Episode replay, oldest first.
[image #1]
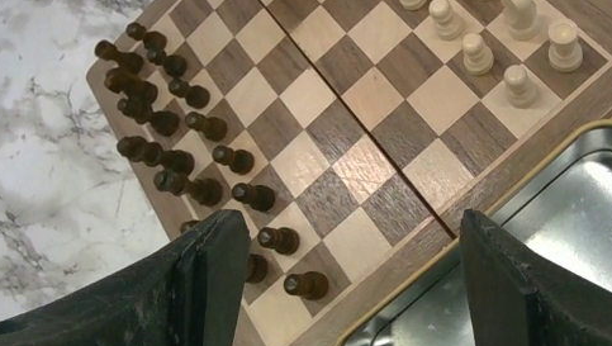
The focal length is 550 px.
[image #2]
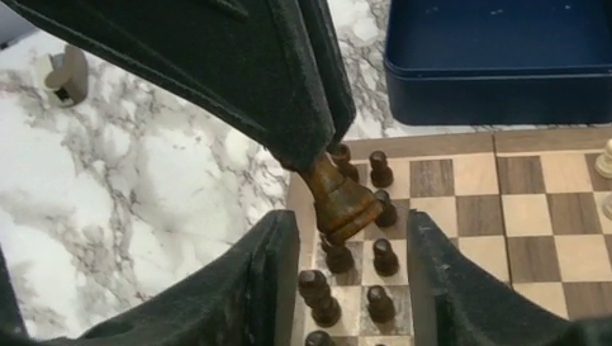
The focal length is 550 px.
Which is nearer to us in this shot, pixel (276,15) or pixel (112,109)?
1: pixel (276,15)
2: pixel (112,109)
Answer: 1
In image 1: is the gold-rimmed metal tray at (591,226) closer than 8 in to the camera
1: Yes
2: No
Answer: 2
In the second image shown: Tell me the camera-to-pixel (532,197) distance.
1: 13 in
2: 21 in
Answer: 1
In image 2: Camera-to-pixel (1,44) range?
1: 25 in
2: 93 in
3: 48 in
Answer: 1
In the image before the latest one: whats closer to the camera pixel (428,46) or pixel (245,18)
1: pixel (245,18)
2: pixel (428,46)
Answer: 2
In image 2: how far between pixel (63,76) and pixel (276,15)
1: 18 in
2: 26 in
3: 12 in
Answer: 1
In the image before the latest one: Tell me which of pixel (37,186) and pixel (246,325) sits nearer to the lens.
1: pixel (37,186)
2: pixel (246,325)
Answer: 2
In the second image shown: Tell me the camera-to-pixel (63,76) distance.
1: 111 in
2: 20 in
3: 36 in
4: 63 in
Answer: 2
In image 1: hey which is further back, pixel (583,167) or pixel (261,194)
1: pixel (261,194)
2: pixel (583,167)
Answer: 1
